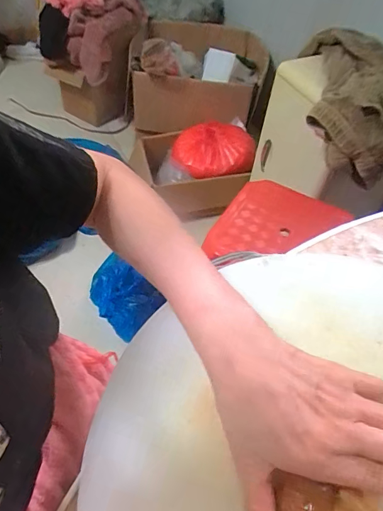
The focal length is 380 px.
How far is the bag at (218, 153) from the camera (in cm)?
138.7
